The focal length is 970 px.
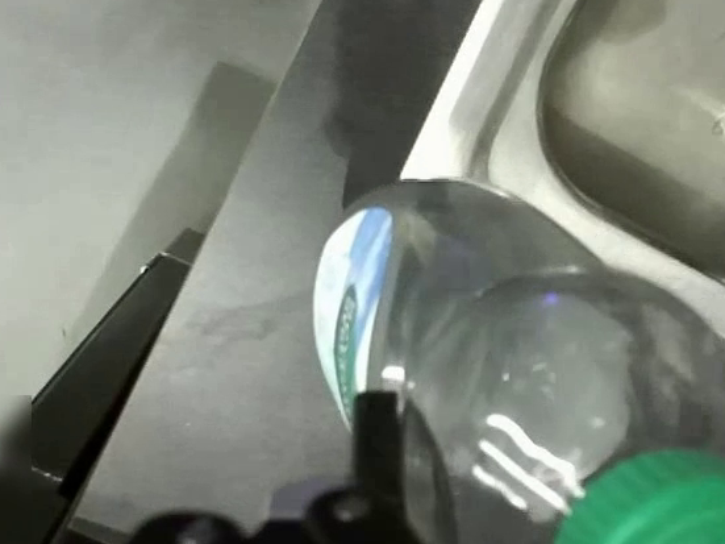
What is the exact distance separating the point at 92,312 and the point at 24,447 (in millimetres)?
844

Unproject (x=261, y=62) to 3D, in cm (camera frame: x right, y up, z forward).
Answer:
(-12.9, 26.7, 127.1)

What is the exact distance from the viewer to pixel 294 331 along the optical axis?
42.2 cm

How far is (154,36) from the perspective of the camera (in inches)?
49.45

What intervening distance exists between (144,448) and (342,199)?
0.465ft

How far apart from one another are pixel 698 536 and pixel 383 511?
0.039m

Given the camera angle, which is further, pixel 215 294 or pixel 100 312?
pixel 100 312

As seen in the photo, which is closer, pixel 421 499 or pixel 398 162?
pixel 421 499

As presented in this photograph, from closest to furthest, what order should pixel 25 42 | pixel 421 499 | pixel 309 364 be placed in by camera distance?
pixel 421 499
pixel 309 364
pixel 25 42

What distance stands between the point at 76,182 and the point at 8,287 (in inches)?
6.81

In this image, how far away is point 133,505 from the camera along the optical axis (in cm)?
43.2

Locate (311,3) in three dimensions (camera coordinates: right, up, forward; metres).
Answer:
(-0.064, 0.336, 1.253)

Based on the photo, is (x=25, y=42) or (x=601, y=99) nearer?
(x=601, y=99)

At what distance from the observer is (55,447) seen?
51.1 cm

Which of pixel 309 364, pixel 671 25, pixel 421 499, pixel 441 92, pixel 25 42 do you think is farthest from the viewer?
pixel 25 42

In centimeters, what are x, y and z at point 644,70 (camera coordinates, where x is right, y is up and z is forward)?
(14.9, 10.6, 51.7)

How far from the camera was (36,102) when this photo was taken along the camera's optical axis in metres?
1.262

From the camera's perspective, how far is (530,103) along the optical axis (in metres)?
0.390

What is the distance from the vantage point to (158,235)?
1.309m

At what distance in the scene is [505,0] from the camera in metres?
0.379

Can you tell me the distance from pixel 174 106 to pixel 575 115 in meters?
0.850

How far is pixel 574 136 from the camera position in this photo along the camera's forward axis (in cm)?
51.5

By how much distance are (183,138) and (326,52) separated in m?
0.917
